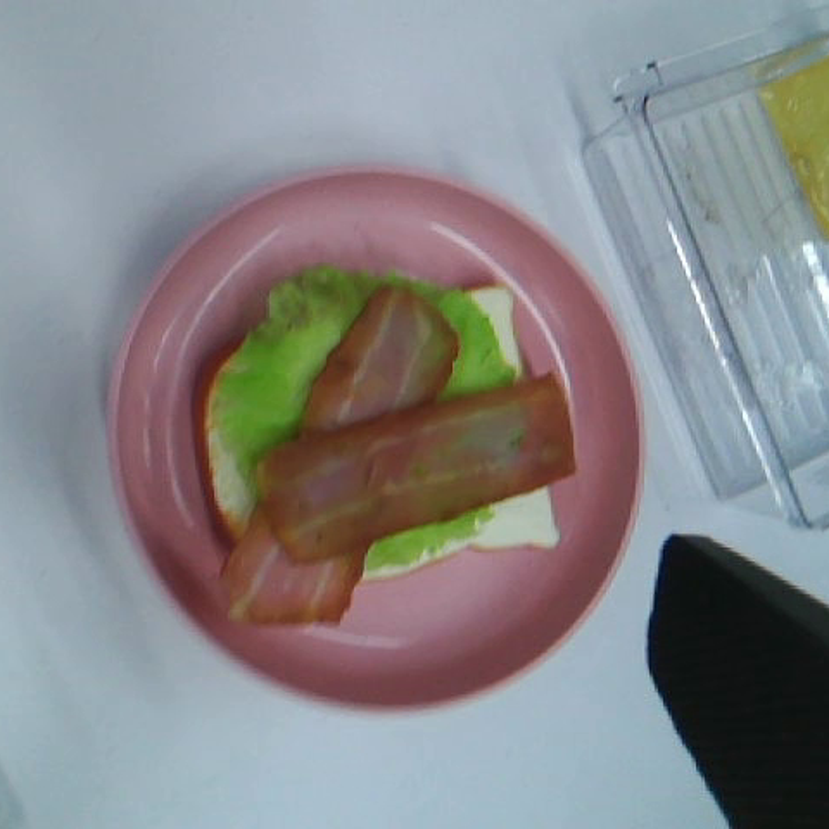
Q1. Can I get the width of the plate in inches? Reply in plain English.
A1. Maybe 8.2 inches.

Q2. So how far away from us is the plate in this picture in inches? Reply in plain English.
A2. Looks like 13.5 inches.

